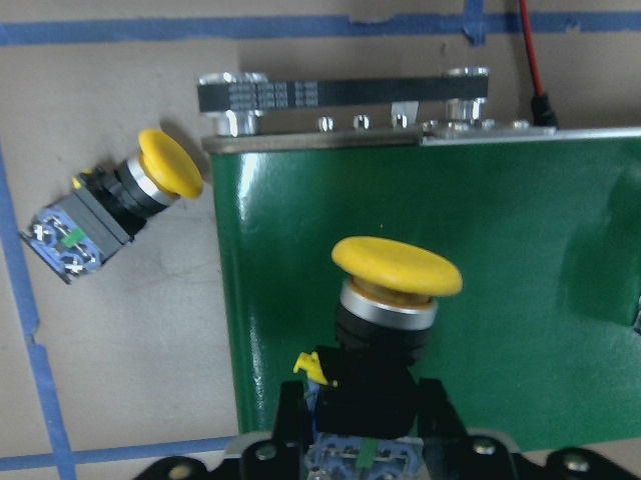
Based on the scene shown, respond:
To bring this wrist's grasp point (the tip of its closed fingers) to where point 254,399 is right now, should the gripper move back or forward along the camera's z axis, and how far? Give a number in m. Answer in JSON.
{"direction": "forward", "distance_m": 0.038}

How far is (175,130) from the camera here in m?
0.232

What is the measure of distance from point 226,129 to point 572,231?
144 millimetres

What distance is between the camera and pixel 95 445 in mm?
280

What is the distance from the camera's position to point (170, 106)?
0.228 meters

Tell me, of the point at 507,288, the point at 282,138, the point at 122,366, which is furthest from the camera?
the point at 122,366

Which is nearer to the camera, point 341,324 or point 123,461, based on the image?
point 341,324

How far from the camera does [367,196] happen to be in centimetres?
17.7

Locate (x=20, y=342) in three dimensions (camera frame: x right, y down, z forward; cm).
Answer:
(-16.7, 5.6, 25.6)

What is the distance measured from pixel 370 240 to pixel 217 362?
0.525ft

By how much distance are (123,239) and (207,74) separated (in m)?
0.089

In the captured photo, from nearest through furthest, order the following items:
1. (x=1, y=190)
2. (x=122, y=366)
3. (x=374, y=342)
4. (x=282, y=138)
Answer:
(x=374, y=342)
(x=282, y=138)
(x=1, y=190)
(x=122, y=366)

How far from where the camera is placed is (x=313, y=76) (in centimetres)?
23.0

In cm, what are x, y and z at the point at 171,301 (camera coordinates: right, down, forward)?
(-8.4, 3.3, 25.8)

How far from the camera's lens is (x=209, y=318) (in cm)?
26.3

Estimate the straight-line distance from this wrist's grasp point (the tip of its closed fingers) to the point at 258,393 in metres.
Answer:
0.055

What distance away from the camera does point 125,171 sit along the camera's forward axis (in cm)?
20.8

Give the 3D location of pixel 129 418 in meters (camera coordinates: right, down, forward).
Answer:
(-0.116, 0.106, 0.277)

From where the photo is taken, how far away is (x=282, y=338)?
19.1 centimetres

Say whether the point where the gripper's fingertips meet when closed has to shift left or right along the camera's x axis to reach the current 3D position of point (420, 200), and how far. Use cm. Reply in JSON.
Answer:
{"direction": "right", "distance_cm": 2.5}

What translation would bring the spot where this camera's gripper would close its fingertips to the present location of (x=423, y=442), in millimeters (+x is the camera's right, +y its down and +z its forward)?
(19, 5, -16)

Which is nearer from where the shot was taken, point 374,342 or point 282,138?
point 374,342

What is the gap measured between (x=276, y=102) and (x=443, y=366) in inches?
5.13

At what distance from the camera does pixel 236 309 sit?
0.615ft

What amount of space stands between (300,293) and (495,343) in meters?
0.089

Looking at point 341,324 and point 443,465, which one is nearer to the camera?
point 443,465

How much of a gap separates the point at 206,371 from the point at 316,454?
0.136m
